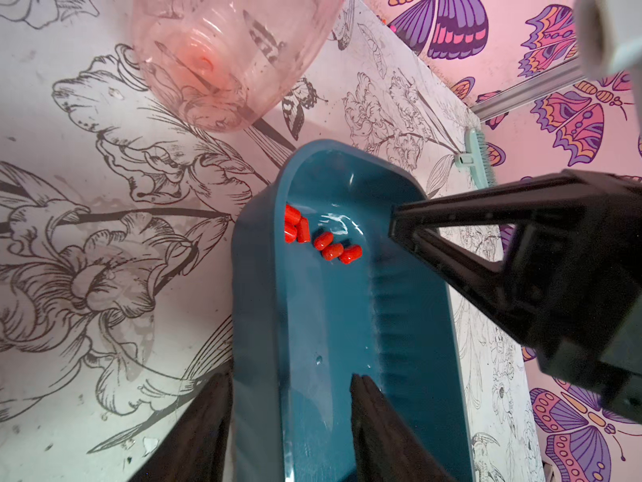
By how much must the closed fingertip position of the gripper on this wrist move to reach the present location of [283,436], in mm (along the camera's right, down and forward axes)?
(-4, 17, 2)

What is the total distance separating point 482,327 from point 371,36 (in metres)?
0.427

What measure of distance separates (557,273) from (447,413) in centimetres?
12.9

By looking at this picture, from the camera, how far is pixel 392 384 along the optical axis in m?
0.223

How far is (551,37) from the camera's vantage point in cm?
50.8

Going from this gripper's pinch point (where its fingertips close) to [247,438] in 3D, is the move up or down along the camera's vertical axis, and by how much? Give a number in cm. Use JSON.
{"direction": "down", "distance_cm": 3.7}

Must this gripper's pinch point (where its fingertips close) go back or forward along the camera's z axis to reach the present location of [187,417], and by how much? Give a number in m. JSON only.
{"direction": "back", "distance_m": 0.029}

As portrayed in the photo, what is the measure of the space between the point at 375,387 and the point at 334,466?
0.146 m

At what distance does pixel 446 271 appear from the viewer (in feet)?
0.467

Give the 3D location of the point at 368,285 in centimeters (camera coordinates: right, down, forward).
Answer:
(4.0, 3.6, 24.3)

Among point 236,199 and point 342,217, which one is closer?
point 236,199

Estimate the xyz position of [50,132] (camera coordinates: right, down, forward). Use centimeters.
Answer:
(-12.0, -4.5, 10.7)

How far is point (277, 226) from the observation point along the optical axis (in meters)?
0.108

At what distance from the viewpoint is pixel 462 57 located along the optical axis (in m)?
0.510

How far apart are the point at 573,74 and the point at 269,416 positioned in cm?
77.4

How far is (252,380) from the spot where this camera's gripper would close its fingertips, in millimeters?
38

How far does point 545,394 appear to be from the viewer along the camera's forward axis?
615 mm

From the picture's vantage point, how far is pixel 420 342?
0.215m

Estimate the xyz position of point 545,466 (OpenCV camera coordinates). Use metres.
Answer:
(0.458, 0.435, 0.615)

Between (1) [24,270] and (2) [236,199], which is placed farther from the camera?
(2) [236,199]

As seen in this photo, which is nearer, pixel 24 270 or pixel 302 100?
pixel 24 270

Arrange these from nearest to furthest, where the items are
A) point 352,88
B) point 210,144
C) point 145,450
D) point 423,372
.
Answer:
1. point 145,450
2. point 210,144
3. point 423,372
4. point 352,88

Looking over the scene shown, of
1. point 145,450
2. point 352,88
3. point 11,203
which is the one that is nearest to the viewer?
point 11,203

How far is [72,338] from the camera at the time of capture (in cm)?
10.4

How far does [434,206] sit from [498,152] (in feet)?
2.124

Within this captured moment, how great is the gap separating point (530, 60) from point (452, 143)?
235 millimetres

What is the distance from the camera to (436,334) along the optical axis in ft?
0.685
